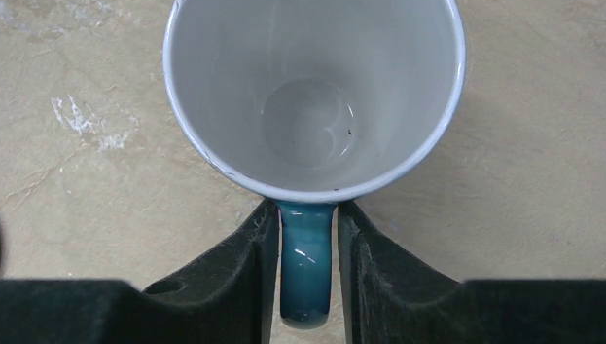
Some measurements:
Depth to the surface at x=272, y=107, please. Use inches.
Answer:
I'd estimate 8.2 in.
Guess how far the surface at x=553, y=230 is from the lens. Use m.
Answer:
Maybe 0.219 m.
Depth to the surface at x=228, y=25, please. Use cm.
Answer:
13.8 cm or so.
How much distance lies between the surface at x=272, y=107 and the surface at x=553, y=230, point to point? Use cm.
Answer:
Close to 16.0 cm.
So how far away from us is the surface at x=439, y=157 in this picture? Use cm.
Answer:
Close to 22.1 cm.
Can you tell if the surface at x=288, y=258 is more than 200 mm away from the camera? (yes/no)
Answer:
no
